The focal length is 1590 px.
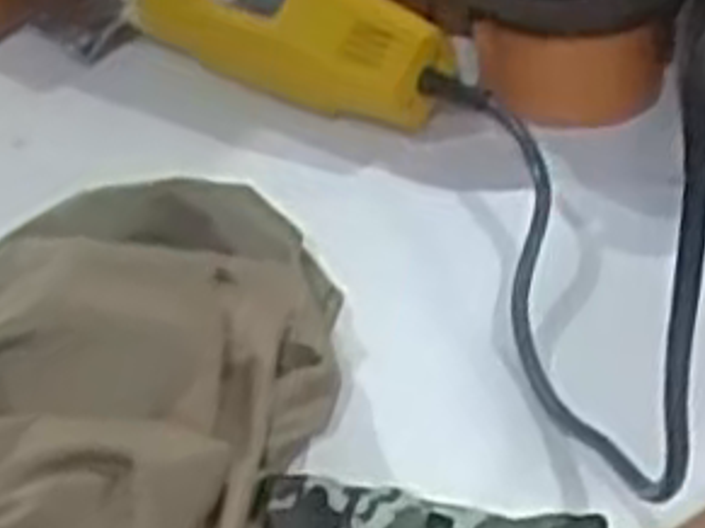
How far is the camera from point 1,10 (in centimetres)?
83.1

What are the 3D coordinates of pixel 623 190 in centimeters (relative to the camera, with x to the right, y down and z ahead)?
(11.4, -3.1, 67.5)

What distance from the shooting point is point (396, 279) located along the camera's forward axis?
2.056 feet

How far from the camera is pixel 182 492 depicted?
452 mm

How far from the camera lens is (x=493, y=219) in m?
0.663

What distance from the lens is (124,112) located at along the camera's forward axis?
2.487 feet

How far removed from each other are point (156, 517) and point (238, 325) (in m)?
0.107

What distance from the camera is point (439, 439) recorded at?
563 millimetres

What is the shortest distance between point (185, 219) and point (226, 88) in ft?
0.571

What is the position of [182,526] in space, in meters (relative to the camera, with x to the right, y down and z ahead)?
(-0.049, 0.075, 0.453)

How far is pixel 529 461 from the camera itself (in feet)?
1.836

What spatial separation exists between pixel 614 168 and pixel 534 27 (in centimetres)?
7.0

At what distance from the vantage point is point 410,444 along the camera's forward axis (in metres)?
0.561

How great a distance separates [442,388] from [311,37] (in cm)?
21.0

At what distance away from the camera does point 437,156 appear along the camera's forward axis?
0.703 m

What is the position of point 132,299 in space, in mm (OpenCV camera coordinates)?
(-71, 11, 511)

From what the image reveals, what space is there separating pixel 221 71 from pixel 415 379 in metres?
0.242
